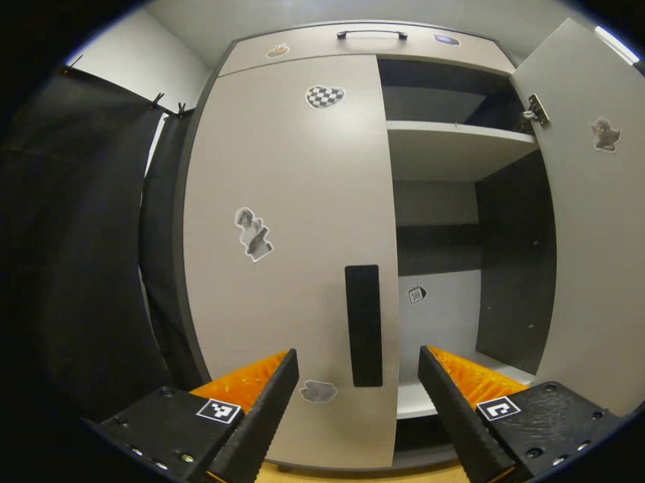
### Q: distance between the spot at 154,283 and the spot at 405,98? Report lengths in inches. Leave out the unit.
37.8

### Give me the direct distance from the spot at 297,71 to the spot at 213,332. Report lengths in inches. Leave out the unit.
15.5

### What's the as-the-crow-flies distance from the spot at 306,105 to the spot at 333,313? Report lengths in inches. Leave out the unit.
10.7

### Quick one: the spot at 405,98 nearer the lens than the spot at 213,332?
no

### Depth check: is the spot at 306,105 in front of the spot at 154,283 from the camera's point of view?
yes

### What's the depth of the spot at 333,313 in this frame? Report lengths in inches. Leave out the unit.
9.4

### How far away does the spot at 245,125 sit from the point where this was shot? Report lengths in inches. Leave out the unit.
10.2

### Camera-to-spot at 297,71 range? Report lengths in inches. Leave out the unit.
10.1

